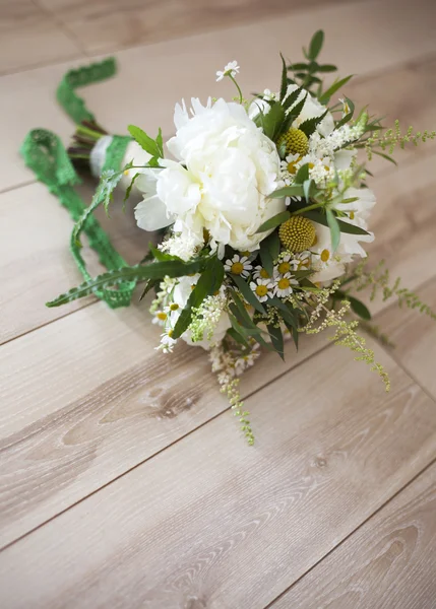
Question: What's the camera's distance to the green foliage located at <132, 276>, in centimetres?
Answer: 59.8 centimeters

Question: I need to know which of the spot at pixel <375, 300> and the white peony located at <214, 178> is farther from the camera.
Answer: the spot at pixel <375, 300>

Question: Depth estimate for the green lace ribbon located at <67, 177>, please. Use centimetres.
Answer: 83.6 centimeters

Question: So how far away from us is the spot at pixel <63, 499> in this picture, in centimetres?
Answer: 67.7 centimeters

Question: Less than 200 centimeters from the camera: is that where the spot at pixel <245, 25> is? Return a boolean.
Answer: true

Question: Quick one: depth of the spot at pixel <84, 132>, in centimetres?
Answer: 87.0 centimeters

Question: Based on this photo, what's the distance between the green foliage located at <132, 276> and the white peony located at <214, 178>, in centimetres?
Answer: 9.3 centimeters

